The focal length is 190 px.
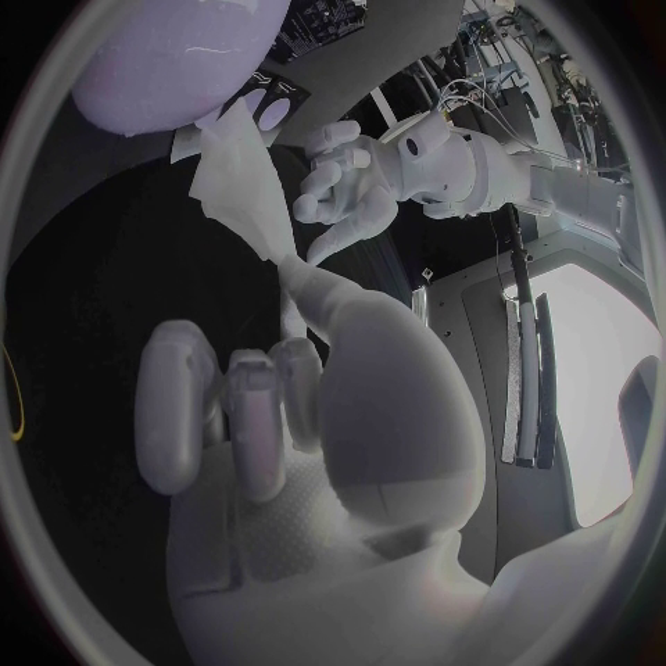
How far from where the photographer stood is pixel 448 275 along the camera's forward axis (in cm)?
268.2

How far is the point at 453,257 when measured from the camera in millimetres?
2515

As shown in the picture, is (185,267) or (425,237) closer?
(185,267)

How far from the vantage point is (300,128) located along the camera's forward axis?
40.2cm

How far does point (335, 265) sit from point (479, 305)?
6.503ft

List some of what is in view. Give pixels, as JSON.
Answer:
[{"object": "mask", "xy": [233, 188]}, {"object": "balloon", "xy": [174, 57]}]

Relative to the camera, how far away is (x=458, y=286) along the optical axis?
2.357m

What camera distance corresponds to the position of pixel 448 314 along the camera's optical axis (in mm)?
2147

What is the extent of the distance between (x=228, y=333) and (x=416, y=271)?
311.2 centimetres

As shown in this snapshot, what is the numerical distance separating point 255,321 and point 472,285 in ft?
9.269

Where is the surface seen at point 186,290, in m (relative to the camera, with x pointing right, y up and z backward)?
(-0.383, 0.089, -0.414)

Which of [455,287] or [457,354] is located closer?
[457,354]

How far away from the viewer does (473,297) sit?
2.004 m

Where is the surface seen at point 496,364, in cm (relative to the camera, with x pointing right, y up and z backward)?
(154.1, -23.9, -129.3)

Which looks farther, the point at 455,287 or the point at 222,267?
the point at 455,287

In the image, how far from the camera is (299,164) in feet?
3.340

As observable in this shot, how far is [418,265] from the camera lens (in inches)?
111.73

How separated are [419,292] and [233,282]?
10.019ft
